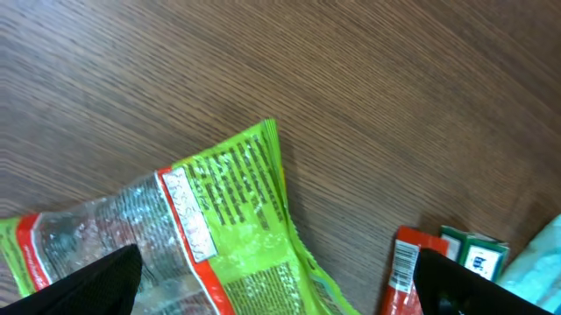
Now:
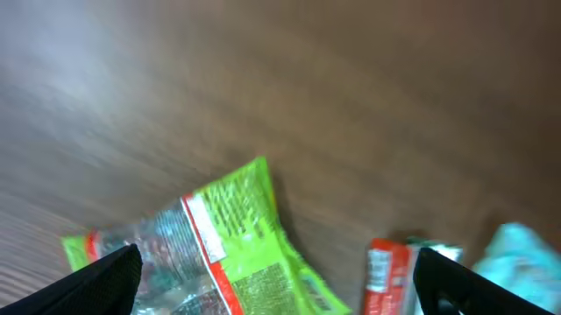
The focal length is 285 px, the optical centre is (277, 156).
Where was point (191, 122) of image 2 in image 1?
[170, 63]
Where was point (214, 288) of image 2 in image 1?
[200, 290]
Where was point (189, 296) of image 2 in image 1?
[167, 299]
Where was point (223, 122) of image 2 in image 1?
[216, 67]
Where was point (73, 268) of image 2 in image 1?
[6, 259]
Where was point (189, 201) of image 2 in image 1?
[167, 177]
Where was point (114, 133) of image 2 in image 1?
[57, 74]
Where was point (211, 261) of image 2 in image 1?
[197, 258]
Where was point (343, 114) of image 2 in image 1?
[376, 64]
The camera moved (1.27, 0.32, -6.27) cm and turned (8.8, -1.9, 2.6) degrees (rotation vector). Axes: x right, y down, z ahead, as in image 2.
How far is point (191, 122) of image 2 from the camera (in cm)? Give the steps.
Match in image 1: (170, 63)
Lens distortion: small
Corrected for the turn = (170, 63) rotated by (-8.8, 1.9, -2.6) degrees = (181, 115)
Disparity in x = 181 − 191 = -10 px
Pixels from centre = 181 − 277 = -96 px
Depth = (focal length × move right − pixels from centre × move ahead) ÷ disparity = (285 × 1.27 − (-96) × (-6.27)) ÷ (-10) = (361.95 − 601.92) ÷ (-10) = -239.97 ÷ (-10) = 24.0 cm
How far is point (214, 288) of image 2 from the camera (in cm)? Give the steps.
Match in image 1: (200, 290)
Lens distortion: small
Corrected for the turn = (200, 290) rotated by (-8.8, 1.9, -2.6) degrees = (211, 350)
Disparity in y = 350 − 288 = 62 px
Pixels from centre = 350 − 156 = 194 px
Depth = (focal length × move down − pixels from centre × move ahead) ÷ disparity = (285 × 0.32 − 194 × (-6.27)) ÷ 62 = (91.2 − (-1216.38)) ÷ 62 = 1307.58 ÷ 62 = 21.1 cm
